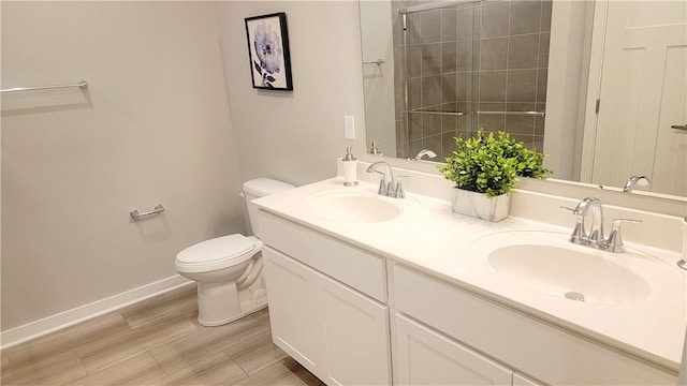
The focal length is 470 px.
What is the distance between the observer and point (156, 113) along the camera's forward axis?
2900 mm

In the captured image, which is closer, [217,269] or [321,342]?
[321,342]

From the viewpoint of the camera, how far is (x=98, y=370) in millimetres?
2363

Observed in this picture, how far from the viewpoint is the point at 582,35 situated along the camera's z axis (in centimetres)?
143

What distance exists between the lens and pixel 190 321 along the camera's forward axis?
2762 millimetres

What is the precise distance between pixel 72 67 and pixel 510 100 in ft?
7.55

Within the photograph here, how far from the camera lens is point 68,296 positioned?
109 inches

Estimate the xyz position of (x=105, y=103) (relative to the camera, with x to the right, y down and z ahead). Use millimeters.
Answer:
(-1376, -519, 2703)

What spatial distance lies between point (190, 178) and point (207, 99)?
0.54 meters

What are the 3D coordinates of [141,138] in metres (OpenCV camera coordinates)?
(-1.24, -0.33, 2.87)

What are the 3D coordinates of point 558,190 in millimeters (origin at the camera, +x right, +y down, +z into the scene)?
(727, -9, 1576)

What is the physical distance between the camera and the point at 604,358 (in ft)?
3.27

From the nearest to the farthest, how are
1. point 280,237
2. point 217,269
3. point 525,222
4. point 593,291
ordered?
point 593,291, point 525,222, point 280,237, point 217,269

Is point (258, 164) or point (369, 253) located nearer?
point (369, 253)

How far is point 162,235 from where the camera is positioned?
3059mm

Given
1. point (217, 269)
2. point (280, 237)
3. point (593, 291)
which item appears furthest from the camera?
point (217, 269)

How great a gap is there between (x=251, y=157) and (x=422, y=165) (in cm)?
148

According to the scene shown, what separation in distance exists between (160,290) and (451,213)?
2.19 metres

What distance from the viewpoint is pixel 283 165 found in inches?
111

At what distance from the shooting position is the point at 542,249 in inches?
56.5

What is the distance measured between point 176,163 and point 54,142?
2.28ft

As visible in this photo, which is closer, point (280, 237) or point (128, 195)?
point (280, 237)

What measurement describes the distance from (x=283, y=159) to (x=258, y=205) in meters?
0.81
